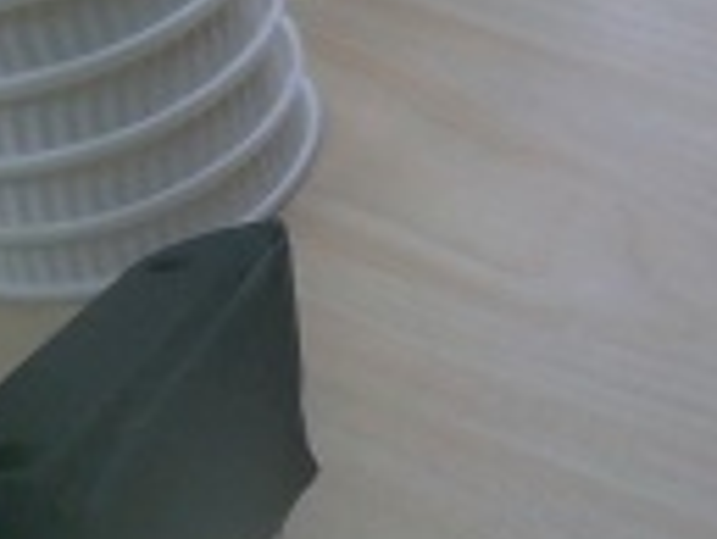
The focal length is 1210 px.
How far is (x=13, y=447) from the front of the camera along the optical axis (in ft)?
0.244

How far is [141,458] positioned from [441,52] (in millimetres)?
202

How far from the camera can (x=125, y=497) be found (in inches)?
2.95

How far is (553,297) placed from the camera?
209 mm

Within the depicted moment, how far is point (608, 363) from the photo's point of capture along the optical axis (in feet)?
0.643

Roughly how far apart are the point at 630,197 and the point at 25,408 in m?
0.163

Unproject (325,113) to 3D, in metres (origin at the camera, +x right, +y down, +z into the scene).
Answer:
(-0.006, -0.033, 0.259)

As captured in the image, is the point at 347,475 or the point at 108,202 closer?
the point at 347,475

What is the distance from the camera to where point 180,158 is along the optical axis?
8.67 inches

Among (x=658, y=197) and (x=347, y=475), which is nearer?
(x=347, y=475)

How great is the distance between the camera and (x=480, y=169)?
23.8cm

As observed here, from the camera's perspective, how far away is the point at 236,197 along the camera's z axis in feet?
0.761

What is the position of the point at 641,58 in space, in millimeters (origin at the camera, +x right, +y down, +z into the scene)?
(61, -45, 253)

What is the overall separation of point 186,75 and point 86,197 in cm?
2.7

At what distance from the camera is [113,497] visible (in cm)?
7.4

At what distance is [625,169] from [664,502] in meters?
0.077

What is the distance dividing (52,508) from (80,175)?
0.149m

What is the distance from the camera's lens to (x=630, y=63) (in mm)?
253

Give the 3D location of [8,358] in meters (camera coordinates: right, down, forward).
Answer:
(-0.057, 0.015, 0.226)

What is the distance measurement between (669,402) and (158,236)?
0.095 m
